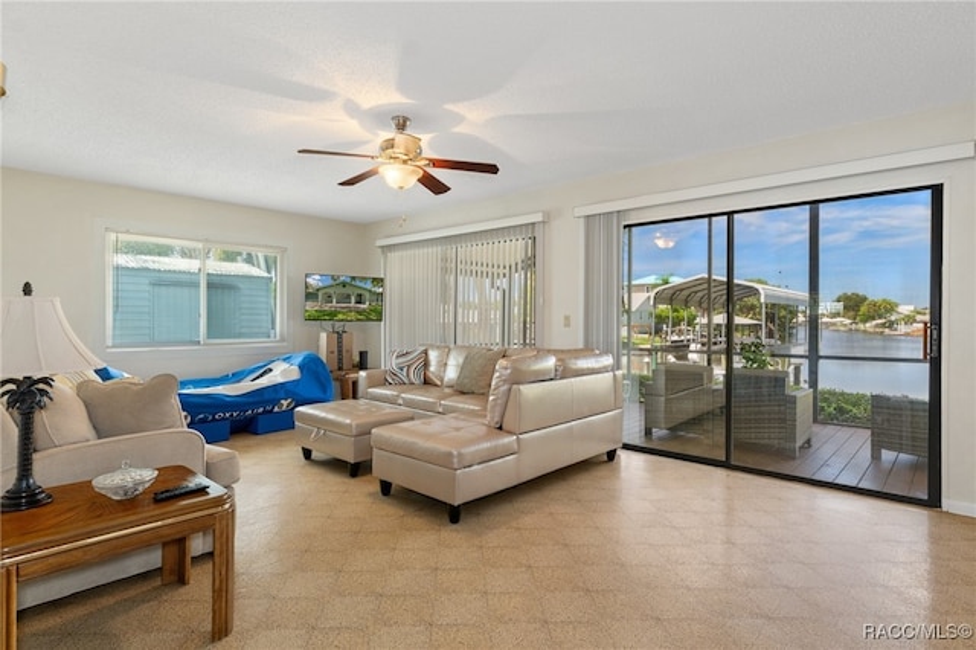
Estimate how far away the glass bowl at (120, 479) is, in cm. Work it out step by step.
Opposite edges: (103, 495), (154, 468)
Actual size ≈ 20.4 cm
Apparent size = √((154 − 103)² + (495 − 468)²) = 58 px
Focal length ≈ 500 px
Depth = focal length × actual size / apparent size = 500 × 20.4 / 58 = 175.9 cm
